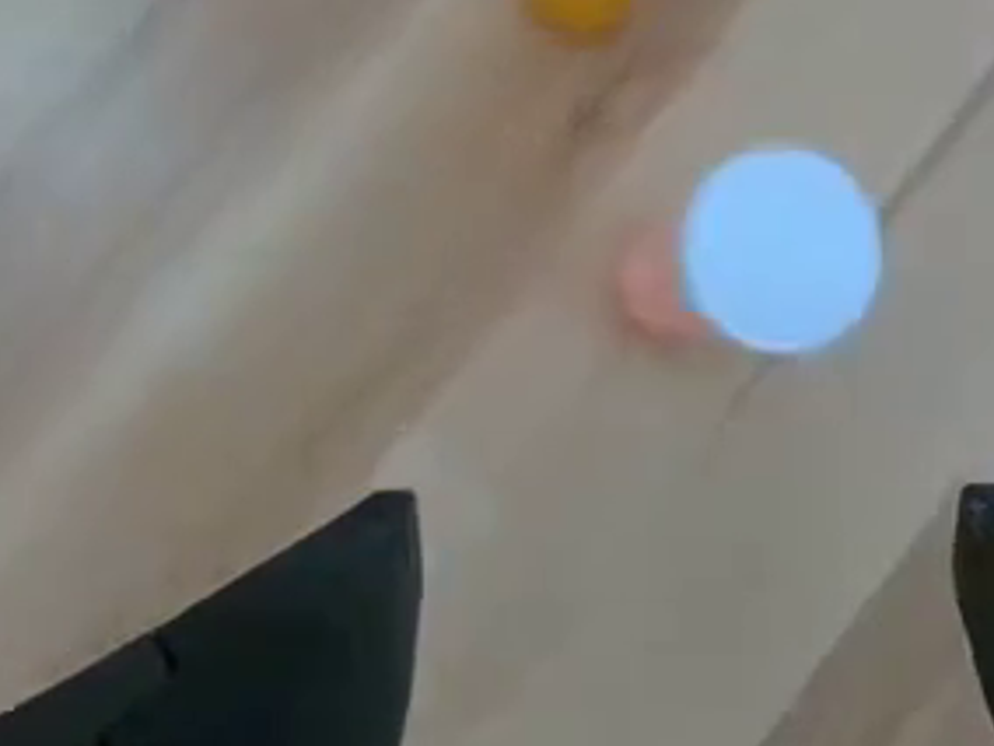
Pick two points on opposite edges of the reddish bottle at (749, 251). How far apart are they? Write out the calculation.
Actual span ~ 2.4 cm
Edges: (741, 344), (758, 149)
Span in pixels = sqrt((758 - 741)**2 + (344 - 149)**2) = 196 px
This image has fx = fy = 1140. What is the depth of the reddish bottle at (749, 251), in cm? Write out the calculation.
Distance from the camera = focal length * actual span / span in pixels = 1140 * 2.4 / 196 = 14.0 cm
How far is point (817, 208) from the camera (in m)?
0.142
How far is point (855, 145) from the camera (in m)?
0.208
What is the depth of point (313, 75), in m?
0.192
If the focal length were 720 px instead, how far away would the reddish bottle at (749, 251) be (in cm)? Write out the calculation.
Distance from the camera = focal length * actual span / span in pixels = 720 * 2.4 / 196 = 8.8 cm
